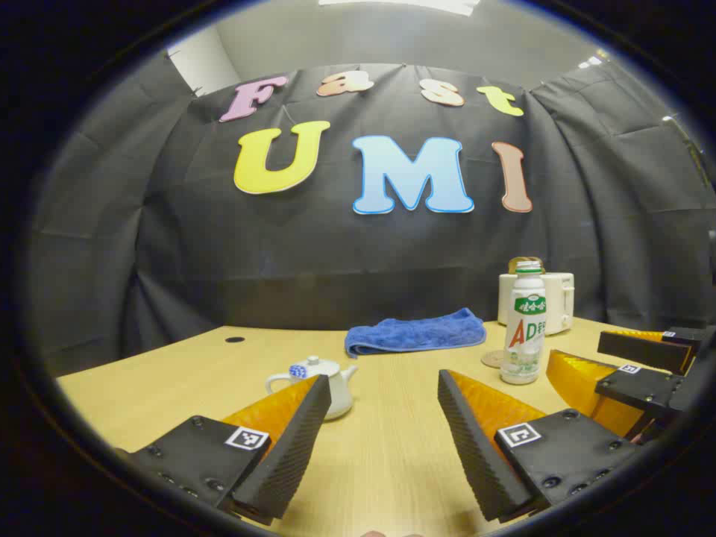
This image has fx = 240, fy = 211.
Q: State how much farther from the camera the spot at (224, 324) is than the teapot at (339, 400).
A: ~499 mm
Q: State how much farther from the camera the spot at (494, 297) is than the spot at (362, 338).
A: ~162 mm
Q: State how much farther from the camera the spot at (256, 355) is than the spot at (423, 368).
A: ~101 mm
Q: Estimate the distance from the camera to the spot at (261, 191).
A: ~707 mm
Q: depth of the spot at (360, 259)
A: ~707 mm
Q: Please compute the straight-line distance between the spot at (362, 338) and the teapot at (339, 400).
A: ~267 mm
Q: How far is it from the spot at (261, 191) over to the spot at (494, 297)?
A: ~858 mm
